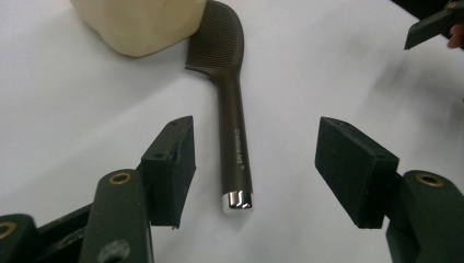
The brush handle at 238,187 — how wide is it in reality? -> Maybe 1.7 centimetres.
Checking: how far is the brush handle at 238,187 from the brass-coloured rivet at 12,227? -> They're about 10.0 centimetres apart.
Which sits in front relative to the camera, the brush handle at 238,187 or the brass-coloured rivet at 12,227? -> The brass-coloured rivet, by the look of it.
